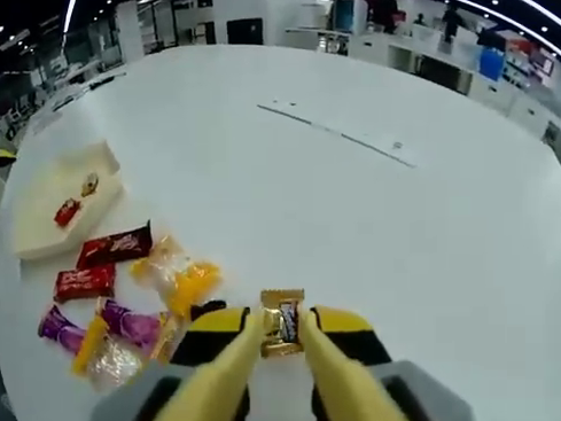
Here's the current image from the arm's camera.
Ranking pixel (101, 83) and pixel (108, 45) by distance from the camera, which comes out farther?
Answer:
pixel (108, 45)
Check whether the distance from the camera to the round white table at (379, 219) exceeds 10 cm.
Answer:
yes
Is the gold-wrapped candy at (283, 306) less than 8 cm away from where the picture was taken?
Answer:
no
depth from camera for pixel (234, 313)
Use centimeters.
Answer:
roughly 10 cm
